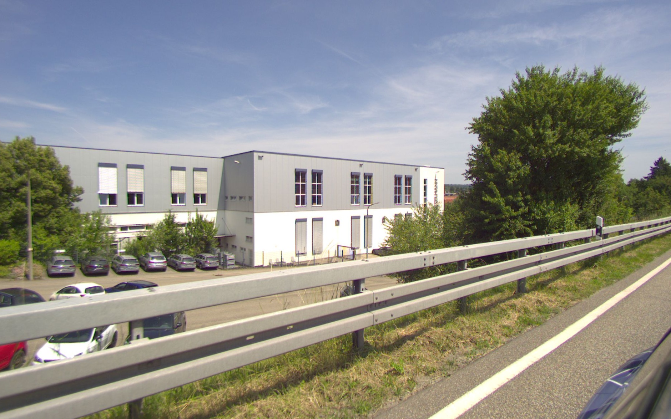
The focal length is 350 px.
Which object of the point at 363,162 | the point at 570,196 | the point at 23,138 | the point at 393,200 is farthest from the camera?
the point at 393,200

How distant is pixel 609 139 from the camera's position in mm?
21025

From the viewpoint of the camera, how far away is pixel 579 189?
20596mm

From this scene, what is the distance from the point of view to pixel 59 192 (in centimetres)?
3452

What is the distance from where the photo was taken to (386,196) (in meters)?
63.8

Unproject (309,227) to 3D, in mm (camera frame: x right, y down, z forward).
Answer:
(-3865, 2637, 52876)

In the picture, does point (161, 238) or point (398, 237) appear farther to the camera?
point (161, 238)

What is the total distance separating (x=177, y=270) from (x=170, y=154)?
19.9 metres

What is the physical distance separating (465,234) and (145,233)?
34.0 metres

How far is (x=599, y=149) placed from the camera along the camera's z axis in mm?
20566

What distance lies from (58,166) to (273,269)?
2428 centimetres

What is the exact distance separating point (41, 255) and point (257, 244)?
2231 cm

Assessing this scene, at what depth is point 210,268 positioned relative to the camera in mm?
38566

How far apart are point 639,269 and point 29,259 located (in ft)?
120

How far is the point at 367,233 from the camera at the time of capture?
52.7 m

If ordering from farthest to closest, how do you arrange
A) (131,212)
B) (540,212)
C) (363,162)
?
(363,162) → (131,212) → (540,212)

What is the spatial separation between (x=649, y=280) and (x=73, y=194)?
5158cm

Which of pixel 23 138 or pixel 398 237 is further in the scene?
pixel 23 138

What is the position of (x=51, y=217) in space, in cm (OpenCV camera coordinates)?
(-2757, 75, 3427)

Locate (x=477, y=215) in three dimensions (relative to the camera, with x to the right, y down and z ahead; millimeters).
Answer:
(8275, 340, 20760)

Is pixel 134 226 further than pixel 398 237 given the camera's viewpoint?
Yes

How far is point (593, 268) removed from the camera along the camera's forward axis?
7.97 metres

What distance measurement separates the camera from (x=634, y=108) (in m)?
18.8
